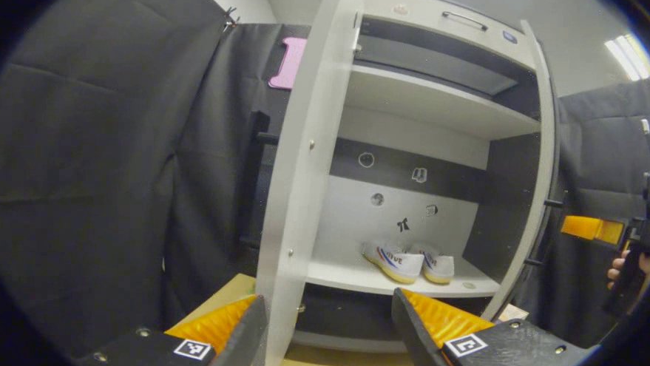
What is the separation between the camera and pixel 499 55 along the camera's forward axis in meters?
0.384

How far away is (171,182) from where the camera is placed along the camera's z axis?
2.934 ft

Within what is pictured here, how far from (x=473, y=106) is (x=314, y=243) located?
0.601 m

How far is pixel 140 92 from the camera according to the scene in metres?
0.612

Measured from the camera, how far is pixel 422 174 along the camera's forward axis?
2.294ft

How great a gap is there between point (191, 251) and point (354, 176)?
845 millimetres

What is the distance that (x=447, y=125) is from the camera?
25.53 inches

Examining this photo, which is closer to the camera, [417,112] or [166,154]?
[417,112]

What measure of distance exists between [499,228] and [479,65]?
53.4 cm

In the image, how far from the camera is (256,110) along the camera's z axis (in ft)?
3.160

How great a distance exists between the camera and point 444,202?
0.703 metres

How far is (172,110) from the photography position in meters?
0.825

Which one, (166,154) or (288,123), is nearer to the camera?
(288,123)

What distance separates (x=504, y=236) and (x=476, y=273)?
150 mm

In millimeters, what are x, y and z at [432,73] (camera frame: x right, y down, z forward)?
(356, -403, 637)

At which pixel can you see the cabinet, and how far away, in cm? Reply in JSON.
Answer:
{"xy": [438, 105], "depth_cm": 51.8}

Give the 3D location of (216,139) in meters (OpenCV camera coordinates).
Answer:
(-0.483, -0.219, 0.956)
